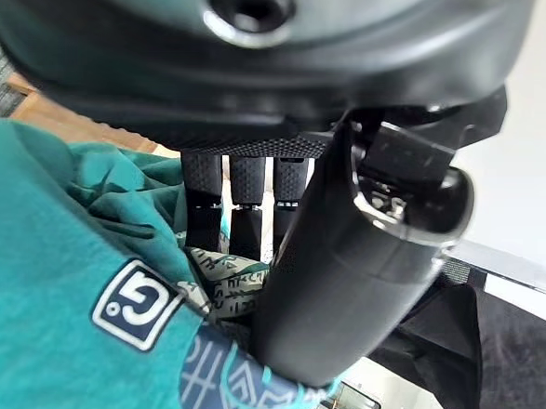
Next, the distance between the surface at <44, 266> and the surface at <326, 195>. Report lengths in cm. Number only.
8.5
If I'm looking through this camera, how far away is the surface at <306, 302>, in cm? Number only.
8.8
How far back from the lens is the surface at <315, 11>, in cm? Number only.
4.9
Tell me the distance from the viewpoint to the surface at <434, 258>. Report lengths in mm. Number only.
82
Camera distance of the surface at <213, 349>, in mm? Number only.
89
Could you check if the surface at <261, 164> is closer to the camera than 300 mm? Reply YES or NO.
YES
